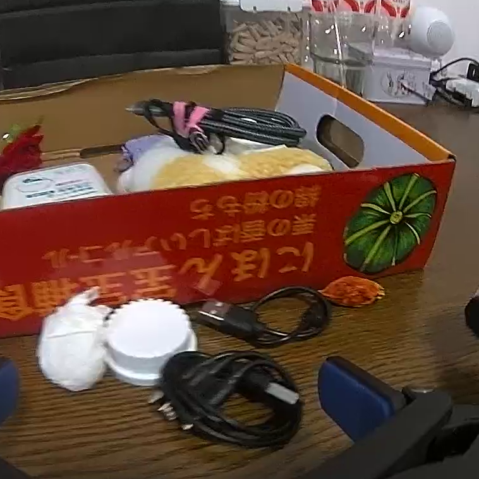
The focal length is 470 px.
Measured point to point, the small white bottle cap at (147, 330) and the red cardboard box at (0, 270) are 0.069 metres apart.
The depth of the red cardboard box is 0.194 metres.
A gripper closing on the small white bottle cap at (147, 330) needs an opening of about 0.041 metres.
